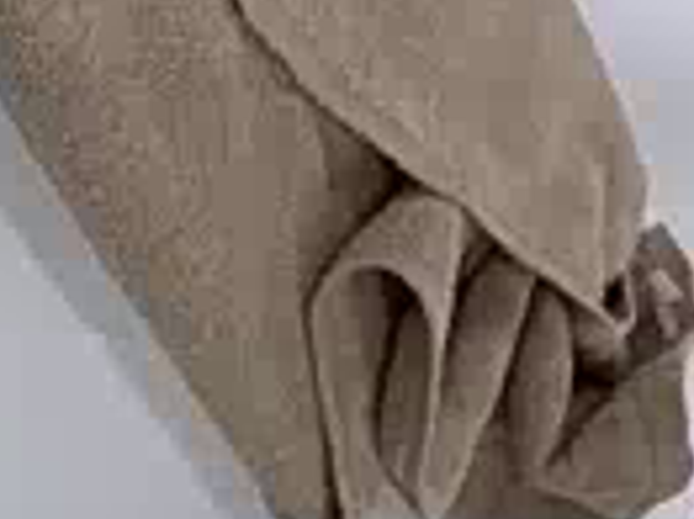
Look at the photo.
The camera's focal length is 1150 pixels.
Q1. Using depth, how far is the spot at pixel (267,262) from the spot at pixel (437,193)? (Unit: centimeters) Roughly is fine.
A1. Approximately 6 centimeters.

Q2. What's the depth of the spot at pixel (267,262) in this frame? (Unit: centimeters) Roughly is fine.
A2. Approximately 32 centimeters.

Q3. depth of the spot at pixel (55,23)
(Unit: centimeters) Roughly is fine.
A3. Approximately 24 centimeters.

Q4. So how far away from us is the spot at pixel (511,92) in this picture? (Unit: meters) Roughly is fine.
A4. Approximately 0.38 meters.

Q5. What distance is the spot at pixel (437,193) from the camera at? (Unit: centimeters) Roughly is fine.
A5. Approximately 36 centimeters.

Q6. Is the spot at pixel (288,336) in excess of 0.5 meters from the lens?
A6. No.

